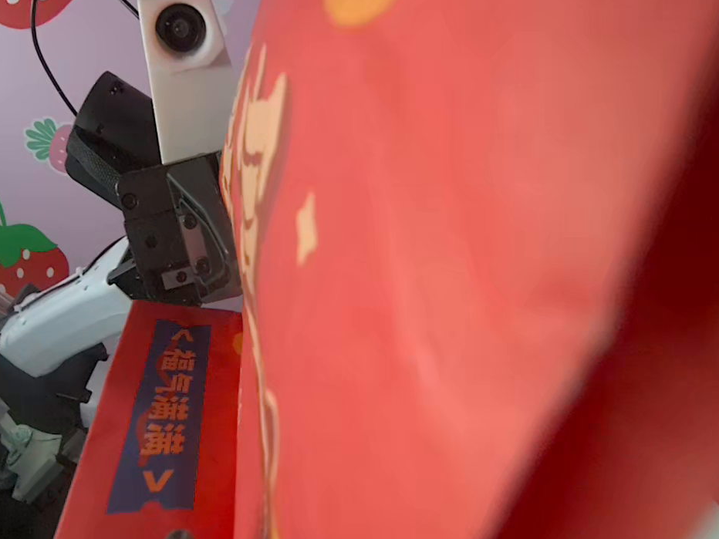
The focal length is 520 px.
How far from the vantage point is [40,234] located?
2.254ft

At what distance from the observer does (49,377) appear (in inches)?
17.61

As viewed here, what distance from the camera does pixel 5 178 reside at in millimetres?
643

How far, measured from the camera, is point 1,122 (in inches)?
24.26

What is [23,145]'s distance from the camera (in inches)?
25.03

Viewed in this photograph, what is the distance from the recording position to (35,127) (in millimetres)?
633

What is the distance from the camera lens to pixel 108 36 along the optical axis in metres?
0.62

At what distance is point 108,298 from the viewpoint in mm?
389

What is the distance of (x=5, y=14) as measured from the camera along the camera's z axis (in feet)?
1.89
